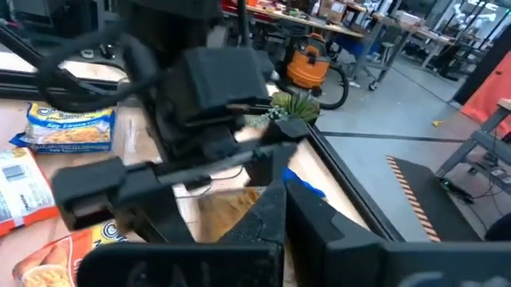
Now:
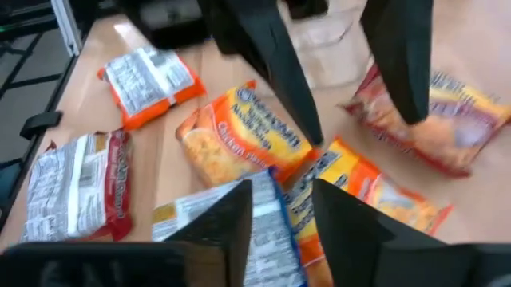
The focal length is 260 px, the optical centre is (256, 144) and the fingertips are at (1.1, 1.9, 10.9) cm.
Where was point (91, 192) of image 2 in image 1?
out of view
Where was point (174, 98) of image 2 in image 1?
[22, 220]
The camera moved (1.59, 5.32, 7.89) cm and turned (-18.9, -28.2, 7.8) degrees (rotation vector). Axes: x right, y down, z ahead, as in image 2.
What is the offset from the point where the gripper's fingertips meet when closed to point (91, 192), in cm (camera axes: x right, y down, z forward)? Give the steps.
In image 1: out of view, so can't triangulate
Estimated depth ~ 25.4 cm
Right of the camera ~ -16.4 cm
Down from the camera ~ 4.7 cm
Offset = (right, down, depth) - fingertips = (-16.4, 4.7, 25.4) - (1.1, 1.9, 10.9) = (-17.5, 2.8, 14.5) cm
Between the fingers? no
